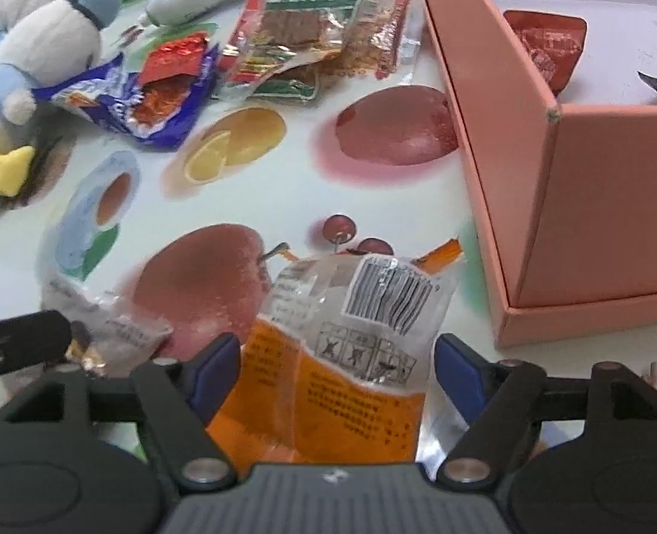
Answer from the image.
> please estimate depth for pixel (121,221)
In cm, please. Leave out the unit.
27.5
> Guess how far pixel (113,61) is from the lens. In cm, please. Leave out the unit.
37.9
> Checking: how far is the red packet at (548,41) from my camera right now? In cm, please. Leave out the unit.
23.5
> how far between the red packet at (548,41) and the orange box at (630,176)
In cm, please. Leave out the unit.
19.9
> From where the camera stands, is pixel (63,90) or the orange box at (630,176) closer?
orange box at (630,176)
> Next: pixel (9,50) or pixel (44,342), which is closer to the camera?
pixel (44,342)
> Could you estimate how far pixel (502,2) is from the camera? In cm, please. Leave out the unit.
34.0
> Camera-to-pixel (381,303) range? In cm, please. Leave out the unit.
11.6
